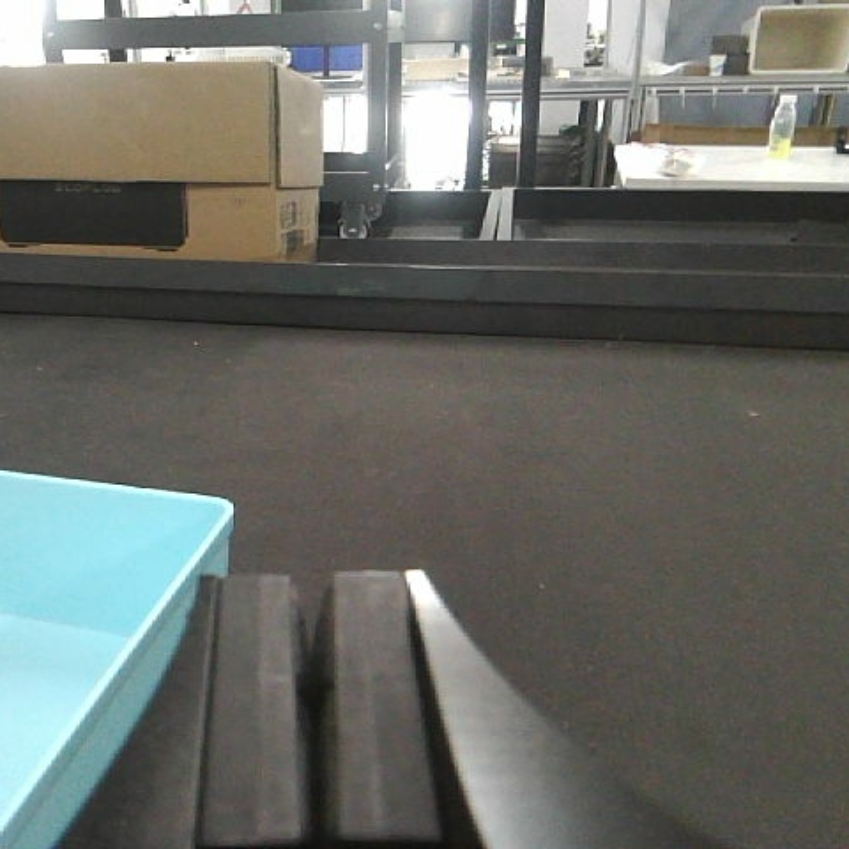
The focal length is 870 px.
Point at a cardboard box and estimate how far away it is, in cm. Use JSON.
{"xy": [170, 160], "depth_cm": 103.5}
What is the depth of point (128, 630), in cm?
52.6
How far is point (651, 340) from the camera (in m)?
0.96
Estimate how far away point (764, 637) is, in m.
0.51
